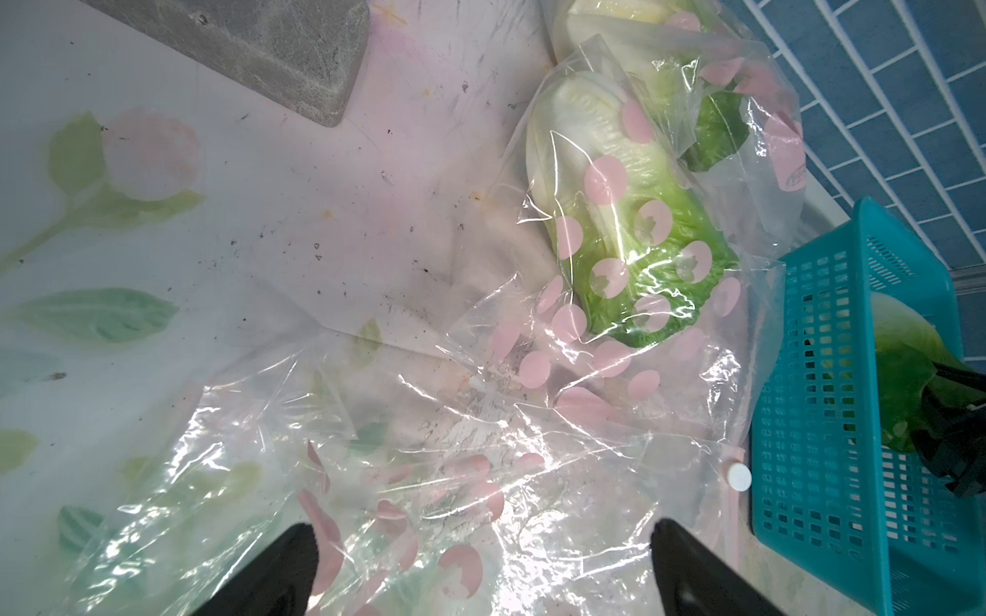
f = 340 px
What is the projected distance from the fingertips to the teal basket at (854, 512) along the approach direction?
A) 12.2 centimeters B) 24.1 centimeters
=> A) 12.2 centimeters
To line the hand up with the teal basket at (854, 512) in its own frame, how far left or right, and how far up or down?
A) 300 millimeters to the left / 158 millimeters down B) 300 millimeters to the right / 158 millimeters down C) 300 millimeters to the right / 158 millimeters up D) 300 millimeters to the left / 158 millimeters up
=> B) 300 millimeters to the right / 158 millimeters down
